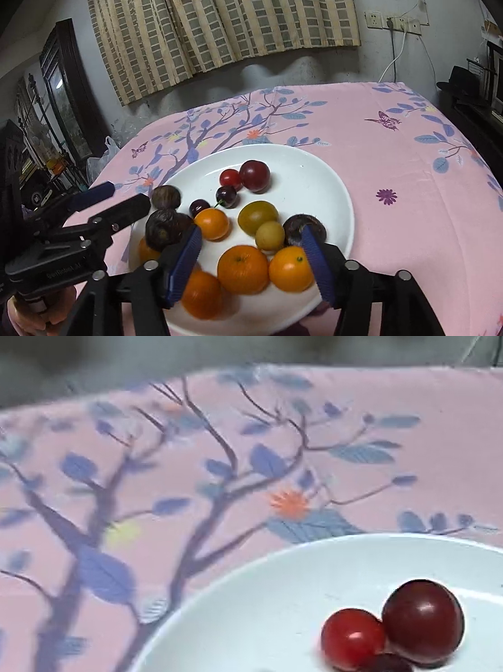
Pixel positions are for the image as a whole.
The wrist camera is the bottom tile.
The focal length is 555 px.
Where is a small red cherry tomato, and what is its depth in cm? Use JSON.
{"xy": [353, 639], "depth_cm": 24.2}
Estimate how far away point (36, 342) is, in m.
0.823
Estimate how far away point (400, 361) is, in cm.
102.7
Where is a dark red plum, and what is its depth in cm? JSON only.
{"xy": [423, 620], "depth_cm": 24.3}
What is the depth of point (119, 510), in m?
0.353
